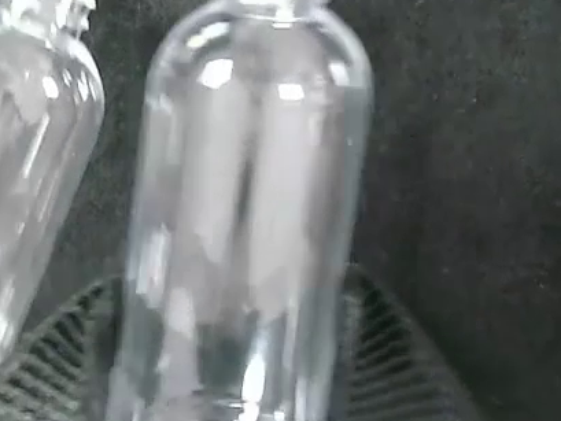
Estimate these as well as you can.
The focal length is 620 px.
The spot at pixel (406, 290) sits 14 cm from the camera.
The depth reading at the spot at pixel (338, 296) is 12 cm.
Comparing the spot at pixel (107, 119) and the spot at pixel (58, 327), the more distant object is the spot at pixel (107, 119).
